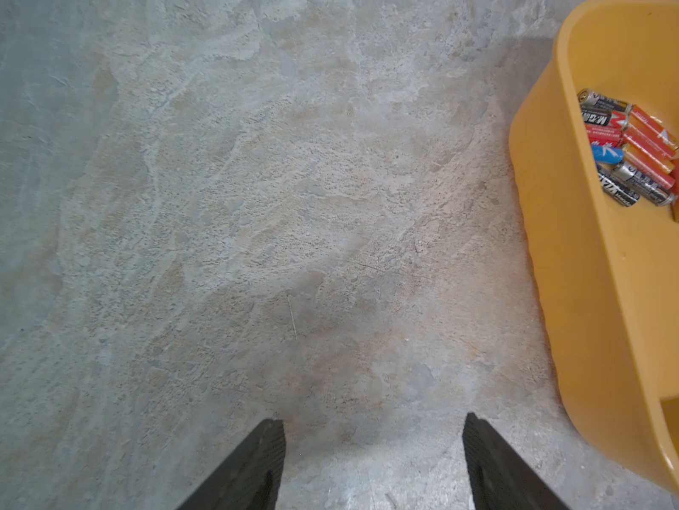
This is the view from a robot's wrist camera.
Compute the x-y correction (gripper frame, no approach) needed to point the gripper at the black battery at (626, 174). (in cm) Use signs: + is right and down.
[17.2, -5.1]
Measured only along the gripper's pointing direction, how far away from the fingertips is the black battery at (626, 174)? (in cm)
14.0
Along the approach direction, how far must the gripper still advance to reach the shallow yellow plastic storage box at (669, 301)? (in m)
0.094
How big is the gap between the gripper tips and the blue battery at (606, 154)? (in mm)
223
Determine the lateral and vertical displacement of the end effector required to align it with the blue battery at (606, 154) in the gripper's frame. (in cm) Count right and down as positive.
[15.8, -6.2]
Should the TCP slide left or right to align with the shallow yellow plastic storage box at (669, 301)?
right
